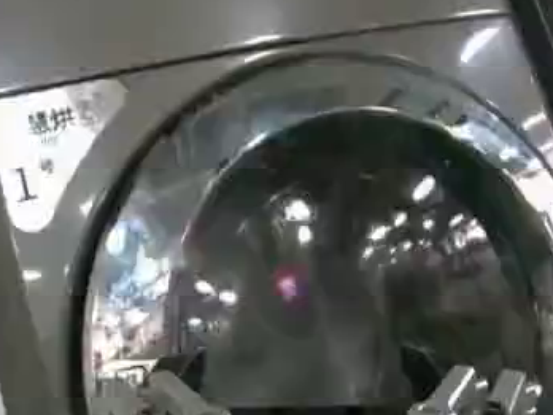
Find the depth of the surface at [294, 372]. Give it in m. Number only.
0.504
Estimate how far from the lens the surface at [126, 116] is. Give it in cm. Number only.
49.7
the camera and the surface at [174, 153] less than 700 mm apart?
Yes.
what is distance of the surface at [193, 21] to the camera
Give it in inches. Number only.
21.2
